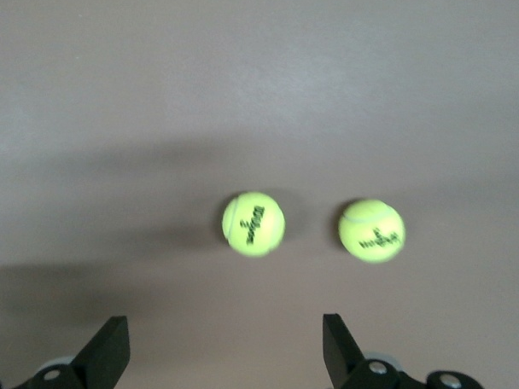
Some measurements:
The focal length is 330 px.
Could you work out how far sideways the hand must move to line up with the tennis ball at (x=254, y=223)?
2.0 centimetres to the right

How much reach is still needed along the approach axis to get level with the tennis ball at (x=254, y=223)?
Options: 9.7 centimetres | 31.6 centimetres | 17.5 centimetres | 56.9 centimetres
17.5 centimetres

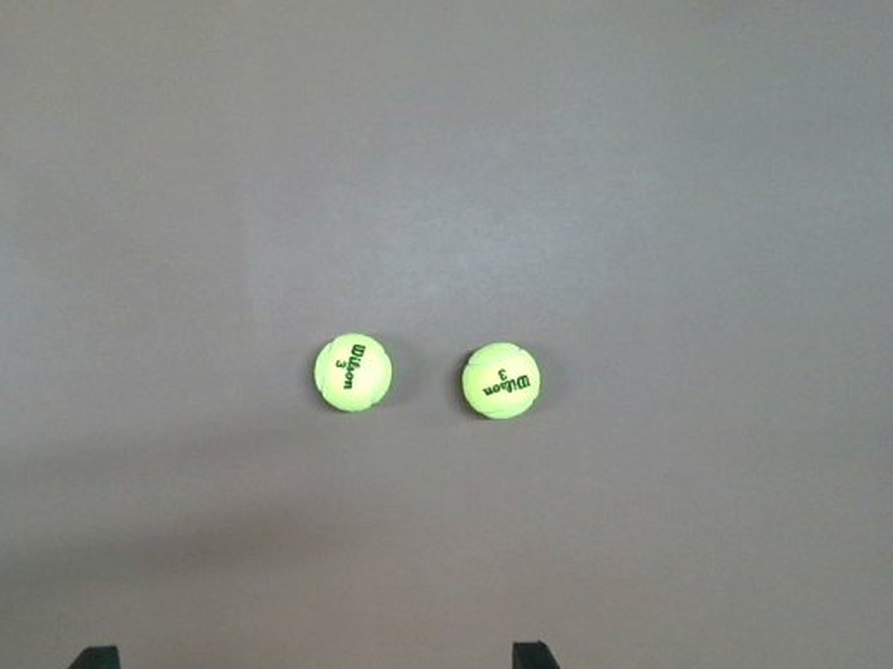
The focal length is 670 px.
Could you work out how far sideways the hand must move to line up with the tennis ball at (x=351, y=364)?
0.6 centimetres to the right

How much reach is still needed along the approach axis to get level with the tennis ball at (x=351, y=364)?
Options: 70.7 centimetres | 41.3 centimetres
41.3 centimetres

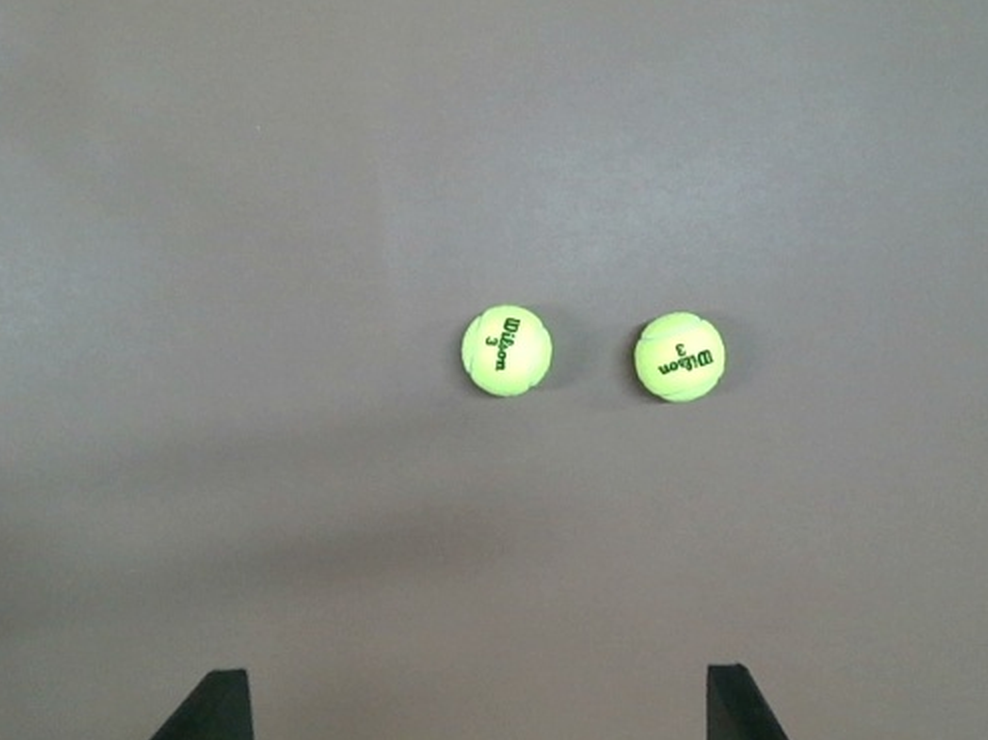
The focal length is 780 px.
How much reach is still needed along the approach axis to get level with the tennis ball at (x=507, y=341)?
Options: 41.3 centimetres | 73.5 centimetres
41.3 centimetres

